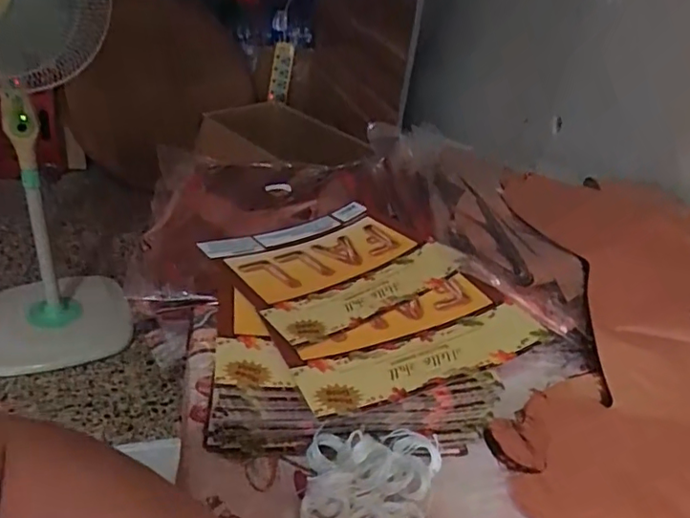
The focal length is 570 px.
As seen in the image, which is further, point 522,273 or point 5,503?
point 522,273

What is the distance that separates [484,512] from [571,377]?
16.7 cm

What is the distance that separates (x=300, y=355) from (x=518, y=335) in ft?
0.54

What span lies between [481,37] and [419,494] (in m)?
1.26

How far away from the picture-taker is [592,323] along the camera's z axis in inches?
20.27

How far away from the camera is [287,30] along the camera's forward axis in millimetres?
1985

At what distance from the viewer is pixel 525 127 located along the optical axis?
1149 millimetres

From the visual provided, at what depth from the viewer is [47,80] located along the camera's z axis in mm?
1054

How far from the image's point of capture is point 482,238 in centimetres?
53.5

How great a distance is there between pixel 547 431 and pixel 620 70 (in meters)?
0.97

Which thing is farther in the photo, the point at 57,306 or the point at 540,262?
the point at 57,306

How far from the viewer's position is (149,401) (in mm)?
1326

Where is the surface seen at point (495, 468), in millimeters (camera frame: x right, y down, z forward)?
(111, 155, 423)

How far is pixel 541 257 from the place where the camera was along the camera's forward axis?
1.763 ft

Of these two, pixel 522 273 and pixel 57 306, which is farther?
pixel 57 306

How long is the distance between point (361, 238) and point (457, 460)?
223mm

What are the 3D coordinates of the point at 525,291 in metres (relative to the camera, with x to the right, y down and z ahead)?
(0.155, 0.028, 0.497)

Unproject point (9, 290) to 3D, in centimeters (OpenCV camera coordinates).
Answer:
(-87.1, 8.1, 145.0)

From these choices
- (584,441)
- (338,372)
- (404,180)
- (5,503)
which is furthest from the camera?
(404,180)

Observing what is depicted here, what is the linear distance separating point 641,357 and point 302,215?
34.3cm

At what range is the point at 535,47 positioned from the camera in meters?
1.08

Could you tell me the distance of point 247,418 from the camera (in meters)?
0.37

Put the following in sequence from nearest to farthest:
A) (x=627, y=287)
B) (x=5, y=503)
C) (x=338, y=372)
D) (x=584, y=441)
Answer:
(x=5, y=503) → (x=338, y=372) → (x=584, y=441) → (x=627, y=287)
